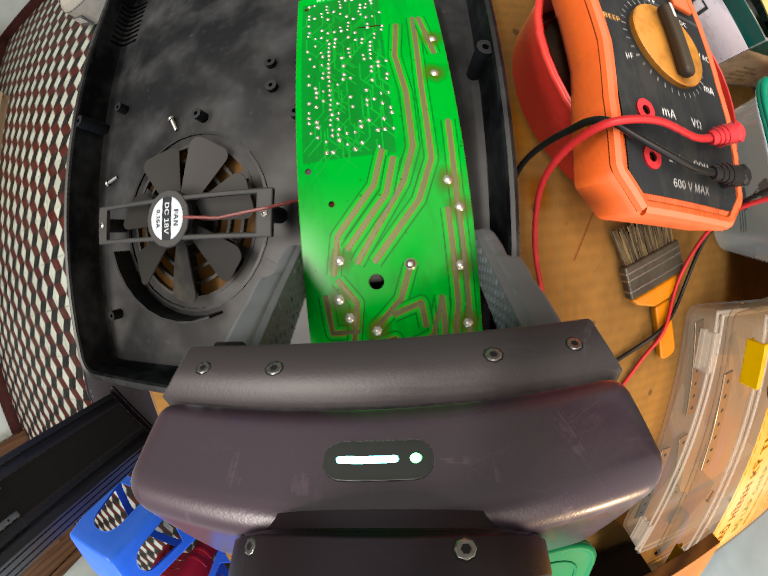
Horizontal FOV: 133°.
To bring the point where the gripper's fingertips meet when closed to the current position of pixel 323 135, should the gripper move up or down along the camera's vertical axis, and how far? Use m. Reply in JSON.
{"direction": "up", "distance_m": 0.059}

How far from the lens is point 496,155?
0.533ft

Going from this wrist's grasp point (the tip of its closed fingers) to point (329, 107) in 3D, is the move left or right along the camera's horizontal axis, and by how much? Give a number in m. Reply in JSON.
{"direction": "left", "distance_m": 0.030}

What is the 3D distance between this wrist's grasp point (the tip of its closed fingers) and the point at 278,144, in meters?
0.10

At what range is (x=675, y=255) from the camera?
6.78 inches

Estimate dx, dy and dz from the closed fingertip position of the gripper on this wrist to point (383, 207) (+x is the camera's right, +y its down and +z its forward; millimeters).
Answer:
(-3, -20, -12)

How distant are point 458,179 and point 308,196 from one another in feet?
0.24

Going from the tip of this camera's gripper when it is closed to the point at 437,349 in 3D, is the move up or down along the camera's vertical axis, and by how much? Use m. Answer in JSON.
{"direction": "down", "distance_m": 0.031}

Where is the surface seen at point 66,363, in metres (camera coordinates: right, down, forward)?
(-1.351, 0.321, 0.922)

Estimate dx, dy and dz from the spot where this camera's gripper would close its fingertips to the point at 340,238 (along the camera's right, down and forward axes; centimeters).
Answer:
(-2.3, -0.6, -1.0)

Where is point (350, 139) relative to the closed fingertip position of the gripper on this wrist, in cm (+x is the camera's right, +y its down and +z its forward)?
(-1.9, -5.6, -1.3)

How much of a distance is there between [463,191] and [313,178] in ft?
0.24

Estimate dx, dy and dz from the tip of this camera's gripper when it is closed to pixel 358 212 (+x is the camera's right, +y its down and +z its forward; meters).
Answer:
(-0.015, -0.018, -0.011)

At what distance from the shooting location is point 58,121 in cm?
78.7

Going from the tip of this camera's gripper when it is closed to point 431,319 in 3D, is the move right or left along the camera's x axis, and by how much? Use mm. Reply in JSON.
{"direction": "right", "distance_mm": 19}

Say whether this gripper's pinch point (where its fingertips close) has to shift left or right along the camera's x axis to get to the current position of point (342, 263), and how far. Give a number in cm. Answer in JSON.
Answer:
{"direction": "left", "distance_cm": 2.2}

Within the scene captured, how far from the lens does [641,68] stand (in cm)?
8.6

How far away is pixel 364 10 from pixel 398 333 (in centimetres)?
18.4

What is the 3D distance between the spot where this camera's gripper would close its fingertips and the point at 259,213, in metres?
0.07

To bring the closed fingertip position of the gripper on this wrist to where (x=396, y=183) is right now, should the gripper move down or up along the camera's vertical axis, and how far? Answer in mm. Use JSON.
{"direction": "up", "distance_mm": 32}
